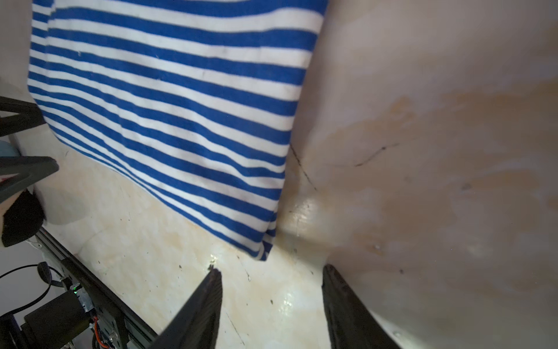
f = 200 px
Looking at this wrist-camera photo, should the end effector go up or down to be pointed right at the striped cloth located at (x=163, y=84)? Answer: up
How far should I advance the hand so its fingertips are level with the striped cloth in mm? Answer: 39
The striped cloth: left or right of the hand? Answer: left
